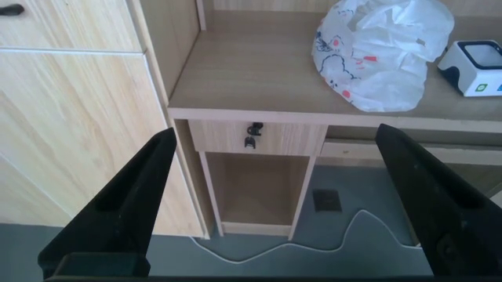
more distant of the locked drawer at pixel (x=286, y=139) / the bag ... The locked drawer
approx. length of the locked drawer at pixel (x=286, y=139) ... 27.0 cm
